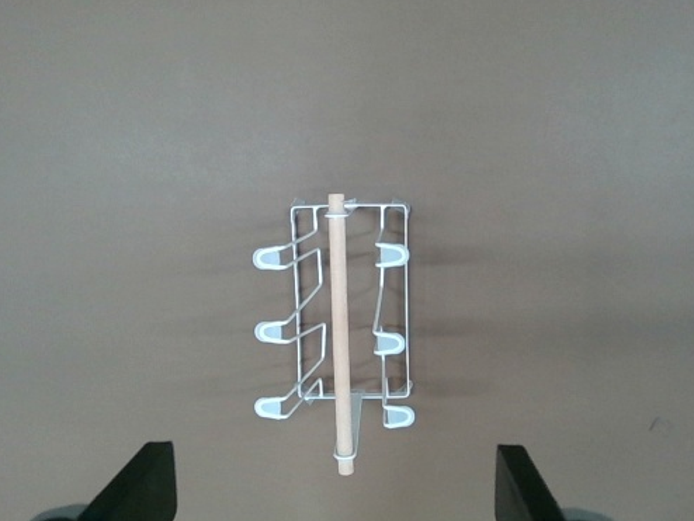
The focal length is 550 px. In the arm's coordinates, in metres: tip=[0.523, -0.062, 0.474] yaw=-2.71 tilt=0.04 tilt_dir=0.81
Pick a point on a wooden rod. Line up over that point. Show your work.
Wooden rod: at (335, 201)
Going straight down, the gripper lands at: (376, 282)
Gap right in the picture: about -0.028 m
Gap up in the picture: about 0.090 m
Picture right, in the arm's axes = (cos(yaw), sin(yaw)) = (cos(-2.71), sin(-2.71)) = (-0.908, -0.418)
Picture up, in the arm's axes = (-sin(yaw), cos(yaw)) = (0.418, -0.908)
Move = gap right * picture right + gap up * picture up = -0.028 * (-0.908, -0.418) + 0.090 * (0.418, -0.908) = (0.063, -0.070) m
Target = tip + move = (0.523, -0.062) + (0.063, -0.070) = (0.586, -0.132) m
Distance to move = sqrt(0.063^2 + (-0.070)^2) = 0.094 m
Lined up already (within 0.02 m)? 0.094 >= 0.02, so no
